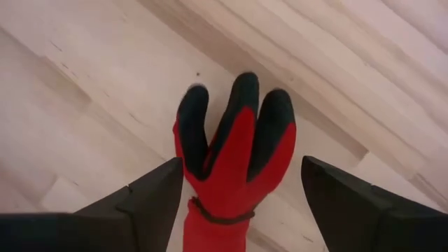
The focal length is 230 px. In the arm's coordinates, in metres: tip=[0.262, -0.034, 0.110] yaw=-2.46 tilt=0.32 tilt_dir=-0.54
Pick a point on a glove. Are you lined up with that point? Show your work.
Glove: at (241, 168)
Spot straight below the gripper: (245, 150)
Offset right in the image ≈ -0.003 m
Offset up in the image ≈ -0.013 m
Image right, in the arm's axes = (cos(yaw), sin(yaw)) = (cos(-2.46), sin(-2.46)) = (-0.777, -0.630)
Image up, in the arm's axes = (-sin(yaw), cos(yaw)) = (0.630, -0.777)
Move = offset right * image right + offset up * image up = -0.003 * (-0.777, -0.630) + (-0.013) * (0.630, -0.777) = (-0.006, 0.012) m
Goal = tip + move = (0.262, -0.034) + (-0.006, 0.012) = (0.256, -0.022) m
Length of the move = sqrt((-0.006)^2 + 0.012^2) = 0.013 m
Lined up (within 0.02 m)? 0.013 < 0.02, so yes
